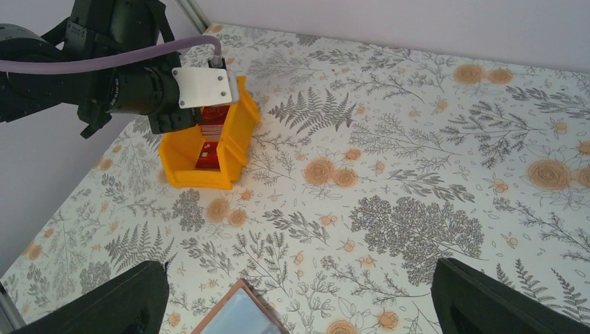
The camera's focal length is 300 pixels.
[request] At what distance from the camera does point <197, 240> appear (centimetres)?
[reply] ~46.0 cm
[request] Depth to point <461, 167>, please. Use centimetres.
[reply] ~38.1 cm
[request] Is point <280, 261> nearer to the camera than point <32, 94>, or the other way round?
[reply] Point <32, 94>
[request] Depth reading at point <356, 165> (centimetres)?
[reply] ~43.1 cm
